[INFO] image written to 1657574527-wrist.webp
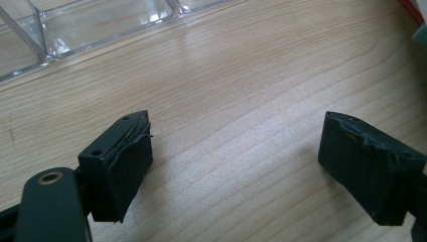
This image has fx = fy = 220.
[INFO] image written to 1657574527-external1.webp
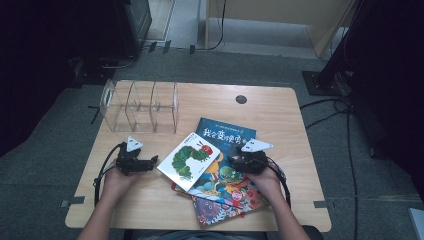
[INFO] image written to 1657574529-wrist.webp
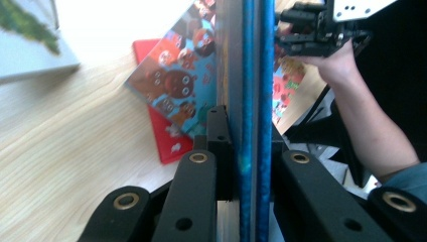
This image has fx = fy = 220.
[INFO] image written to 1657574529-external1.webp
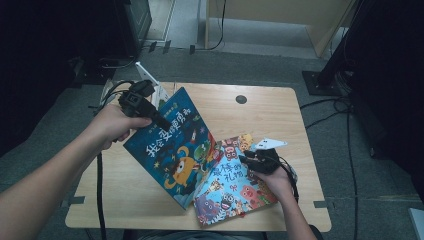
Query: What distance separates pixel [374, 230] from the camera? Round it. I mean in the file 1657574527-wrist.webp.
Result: 9 cm
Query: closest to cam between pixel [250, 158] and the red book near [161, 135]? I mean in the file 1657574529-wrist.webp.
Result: pixel [250, 158]
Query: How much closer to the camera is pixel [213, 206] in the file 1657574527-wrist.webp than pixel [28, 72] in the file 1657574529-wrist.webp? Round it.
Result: 7 cm
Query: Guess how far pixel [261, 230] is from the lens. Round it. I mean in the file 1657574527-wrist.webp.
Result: 9 cm
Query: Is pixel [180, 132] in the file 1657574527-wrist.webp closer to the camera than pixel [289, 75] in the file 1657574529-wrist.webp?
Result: yes
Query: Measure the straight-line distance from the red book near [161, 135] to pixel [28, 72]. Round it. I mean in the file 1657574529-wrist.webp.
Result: 17 cm
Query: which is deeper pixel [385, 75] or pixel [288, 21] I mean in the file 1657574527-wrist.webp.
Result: pixel [288, 21]
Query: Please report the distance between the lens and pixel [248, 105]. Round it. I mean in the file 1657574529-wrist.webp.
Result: 7 cm
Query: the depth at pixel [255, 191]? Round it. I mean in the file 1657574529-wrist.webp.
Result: 7 cm
